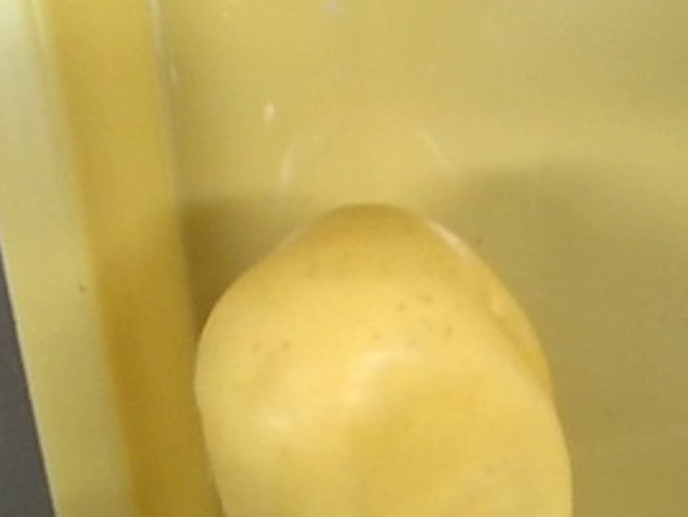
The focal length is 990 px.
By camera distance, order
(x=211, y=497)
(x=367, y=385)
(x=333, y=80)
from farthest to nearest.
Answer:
1. (x=211, y=497)
2. (x=333, y=80)
3. (x=367, y=385)

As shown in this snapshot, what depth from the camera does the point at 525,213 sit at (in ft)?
0.641

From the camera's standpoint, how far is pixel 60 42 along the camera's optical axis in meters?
0.182

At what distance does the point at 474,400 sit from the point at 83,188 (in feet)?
0.301

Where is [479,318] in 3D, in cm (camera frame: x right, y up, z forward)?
(1.9, -0.8, 13.6)

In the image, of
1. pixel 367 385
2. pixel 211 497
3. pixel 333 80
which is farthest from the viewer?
pixel 211 497

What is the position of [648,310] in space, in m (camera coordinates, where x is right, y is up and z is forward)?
(0.064, -0.011, 0.201)

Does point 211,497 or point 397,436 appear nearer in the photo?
point 397,436

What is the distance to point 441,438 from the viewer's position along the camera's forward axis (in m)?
0.132

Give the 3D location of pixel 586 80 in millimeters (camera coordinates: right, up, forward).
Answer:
(47, 34, 187)

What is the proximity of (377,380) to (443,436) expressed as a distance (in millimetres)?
12

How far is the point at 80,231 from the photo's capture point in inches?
7.50

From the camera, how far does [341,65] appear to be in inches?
7.42

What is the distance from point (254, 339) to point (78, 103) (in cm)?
7.4

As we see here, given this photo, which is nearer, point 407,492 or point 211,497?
point 407,492

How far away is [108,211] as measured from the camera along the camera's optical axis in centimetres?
19.3

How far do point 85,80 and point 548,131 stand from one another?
3.40 inches

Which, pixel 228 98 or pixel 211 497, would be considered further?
pixel 211 497

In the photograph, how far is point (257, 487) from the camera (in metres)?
0.134

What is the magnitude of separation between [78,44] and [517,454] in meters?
0.108

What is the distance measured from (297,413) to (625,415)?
105mm

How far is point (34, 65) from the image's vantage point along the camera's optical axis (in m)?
0.180

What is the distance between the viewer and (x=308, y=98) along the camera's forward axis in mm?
190
